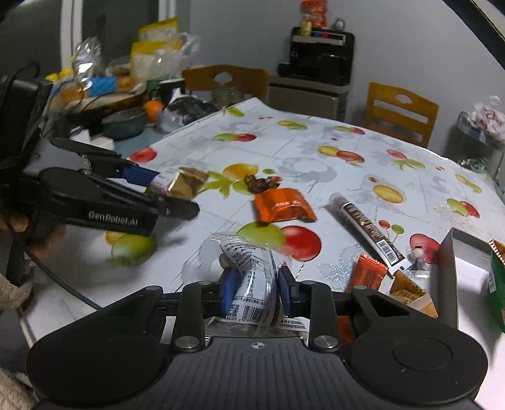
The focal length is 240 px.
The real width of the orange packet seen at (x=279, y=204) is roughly 42 millimeters.
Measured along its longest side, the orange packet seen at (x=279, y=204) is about 65 millimeters.
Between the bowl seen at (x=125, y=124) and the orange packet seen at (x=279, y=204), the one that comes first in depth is the orange packet.
